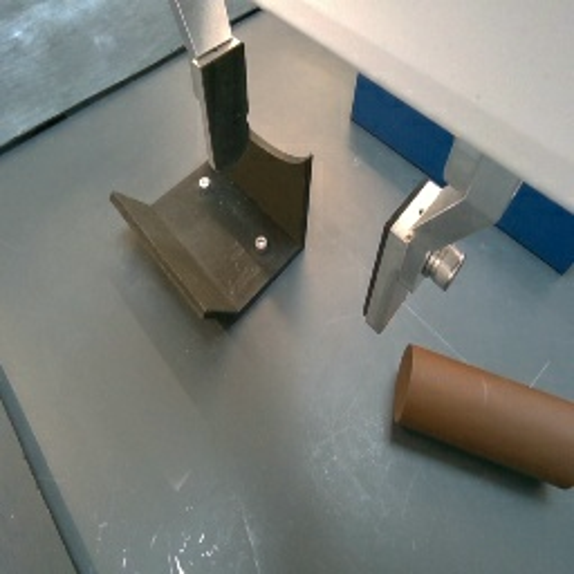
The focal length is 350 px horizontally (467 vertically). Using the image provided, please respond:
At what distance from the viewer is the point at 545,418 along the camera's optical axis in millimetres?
201

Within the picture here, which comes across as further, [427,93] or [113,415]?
[113,415]

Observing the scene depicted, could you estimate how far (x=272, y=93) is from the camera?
0.403 m

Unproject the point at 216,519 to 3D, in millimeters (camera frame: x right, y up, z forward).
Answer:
(-39, -105, 210)

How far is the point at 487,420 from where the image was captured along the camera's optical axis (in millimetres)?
202

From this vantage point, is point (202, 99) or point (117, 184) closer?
point (202, 99)

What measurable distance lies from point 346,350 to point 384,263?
15.1 cm

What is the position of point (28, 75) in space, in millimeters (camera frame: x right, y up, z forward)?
(-258, 162, 354)

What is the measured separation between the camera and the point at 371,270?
0.962 feet

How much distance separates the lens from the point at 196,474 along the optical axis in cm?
22.1

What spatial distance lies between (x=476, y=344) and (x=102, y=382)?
27.7cm

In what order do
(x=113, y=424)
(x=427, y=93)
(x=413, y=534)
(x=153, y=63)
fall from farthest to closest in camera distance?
(x=153, y=63) → (x=113, y=424) → (x=413, y=534) → (x=427, y=93)

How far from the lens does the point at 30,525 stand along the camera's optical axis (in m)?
0.192

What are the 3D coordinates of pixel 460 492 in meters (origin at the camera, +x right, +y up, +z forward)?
(0.114, -0.097, 0.219)

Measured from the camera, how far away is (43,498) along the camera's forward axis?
21.3cm

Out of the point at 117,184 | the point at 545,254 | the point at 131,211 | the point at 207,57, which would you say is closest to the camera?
the point at 207,57

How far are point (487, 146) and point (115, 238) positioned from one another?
30.0cm

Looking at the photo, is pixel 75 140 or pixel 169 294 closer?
pixel 169 294

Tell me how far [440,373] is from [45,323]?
28.3cm

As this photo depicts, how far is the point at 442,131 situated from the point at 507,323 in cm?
13.9

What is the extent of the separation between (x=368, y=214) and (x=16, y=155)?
1.149ft

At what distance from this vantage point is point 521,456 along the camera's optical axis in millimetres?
201

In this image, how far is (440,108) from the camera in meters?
0.070
